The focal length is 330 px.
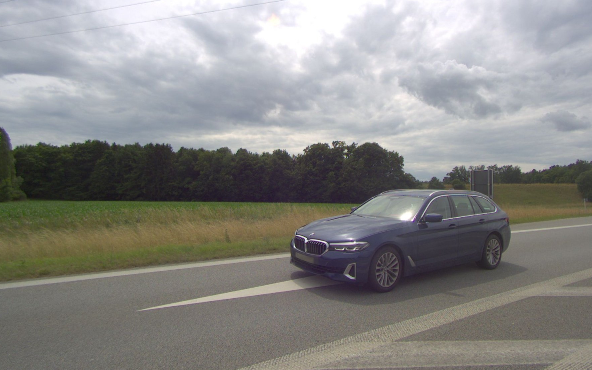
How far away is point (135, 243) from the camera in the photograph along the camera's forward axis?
9.44m

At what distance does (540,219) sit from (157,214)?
20853 mm

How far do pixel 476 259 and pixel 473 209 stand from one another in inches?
54.3

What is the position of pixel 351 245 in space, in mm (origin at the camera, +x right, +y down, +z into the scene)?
(989, 1043, 5935)

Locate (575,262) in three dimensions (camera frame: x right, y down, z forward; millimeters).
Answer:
(5774, 1538, 6848)

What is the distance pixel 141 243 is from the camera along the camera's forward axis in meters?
9.76

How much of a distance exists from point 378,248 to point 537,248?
224 inches

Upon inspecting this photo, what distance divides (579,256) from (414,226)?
16.5ft

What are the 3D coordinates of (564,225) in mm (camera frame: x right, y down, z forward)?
(11547, 1655, 14284)

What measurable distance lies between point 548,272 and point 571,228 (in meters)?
9.72

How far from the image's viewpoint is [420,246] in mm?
5292

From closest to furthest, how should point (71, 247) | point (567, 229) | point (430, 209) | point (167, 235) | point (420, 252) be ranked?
point (420, 252), point (430, 209), point (71, 247), point (167, 235), point (567, 229)

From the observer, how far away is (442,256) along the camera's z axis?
581 centimetres

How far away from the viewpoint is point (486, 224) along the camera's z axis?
638 centimetres

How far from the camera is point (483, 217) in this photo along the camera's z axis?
6.50 meters

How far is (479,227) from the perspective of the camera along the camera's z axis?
6.24 m

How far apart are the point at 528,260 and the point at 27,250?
1156 centimetres

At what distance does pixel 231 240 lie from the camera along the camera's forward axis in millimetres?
8813

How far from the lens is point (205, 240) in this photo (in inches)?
335

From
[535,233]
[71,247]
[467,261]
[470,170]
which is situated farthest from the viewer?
[470,170]

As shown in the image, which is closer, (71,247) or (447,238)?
(447,238)

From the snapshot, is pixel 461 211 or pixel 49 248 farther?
pixel 49 248

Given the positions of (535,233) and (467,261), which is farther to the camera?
(535,233)
